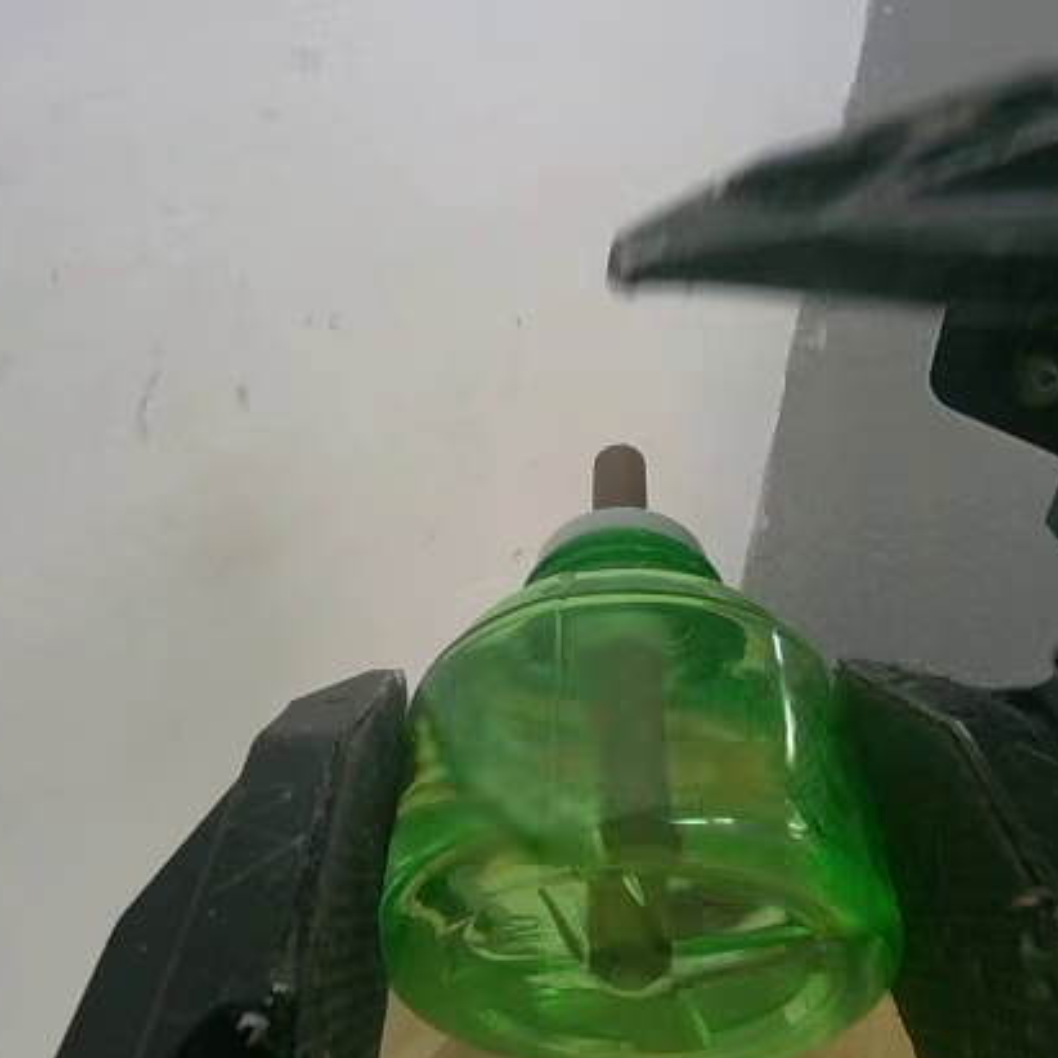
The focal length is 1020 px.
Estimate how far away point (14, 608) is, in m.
0.218
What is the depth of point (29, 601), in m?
0.221
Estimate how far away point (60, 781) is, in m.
0.239
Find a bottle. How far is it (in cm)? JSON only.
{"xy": [637, 886], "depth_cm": 7.6}
